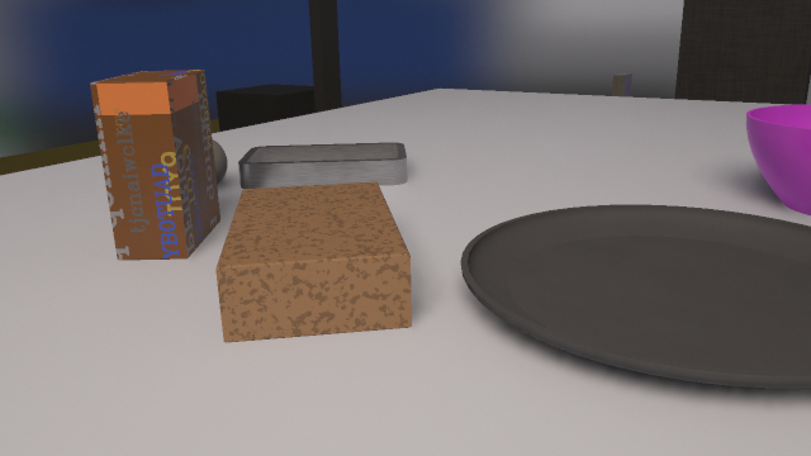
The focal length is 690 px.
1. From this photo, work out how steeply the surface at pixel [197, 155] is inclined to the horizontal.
Approx. 90°
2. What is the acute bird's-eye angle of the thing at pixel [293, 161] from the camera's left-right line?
Approx. 2°
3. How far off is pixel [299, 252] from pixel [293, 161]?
Approx. 26.4cm
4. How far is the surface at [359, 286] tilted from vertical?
Approx. 0°
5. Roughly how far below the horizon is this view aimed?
Approx. 17°
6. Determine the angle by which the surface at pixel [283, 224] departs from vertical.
Approx. 90°
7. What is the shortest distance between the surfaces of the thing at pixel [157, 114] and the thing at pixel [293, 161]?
Approx. 8.8cm
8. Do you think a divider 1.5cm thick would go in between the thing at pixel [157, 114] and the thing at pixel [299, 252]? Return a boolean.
True
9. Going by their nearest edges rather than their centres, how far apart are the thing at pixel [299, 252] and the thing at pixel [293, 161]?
Approx. 12.9cm
